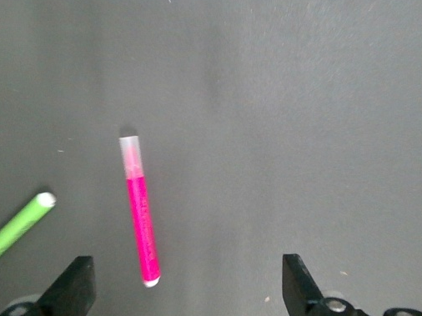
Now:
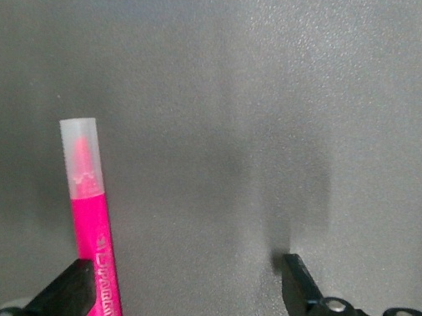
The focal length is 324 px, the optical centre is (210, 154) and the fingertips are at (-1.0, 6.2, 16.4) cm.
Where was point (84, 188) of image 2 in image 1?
[134, 173]
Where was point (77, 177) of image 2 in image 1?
[130, 167]
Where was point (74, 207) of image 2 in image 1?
[127, 185]
